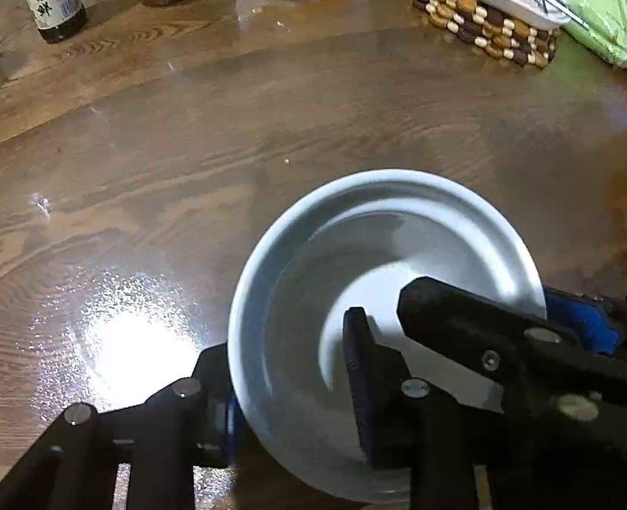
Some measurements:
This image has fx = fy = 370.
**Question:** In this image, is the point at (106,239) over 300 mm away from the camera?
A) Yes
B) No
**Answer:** B

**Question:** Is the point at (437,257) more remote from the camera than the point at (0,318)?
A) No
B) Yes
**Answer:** A

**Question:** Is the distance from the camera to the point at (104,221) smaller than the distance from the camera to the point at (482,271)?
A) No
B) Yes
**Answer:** A

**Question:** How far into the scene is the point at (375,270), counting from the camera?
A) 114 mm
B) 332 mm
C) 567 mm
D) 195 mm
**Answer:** A

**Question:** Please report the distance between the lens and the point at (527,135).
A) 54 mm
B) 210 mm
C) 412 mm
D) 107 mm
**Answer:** B

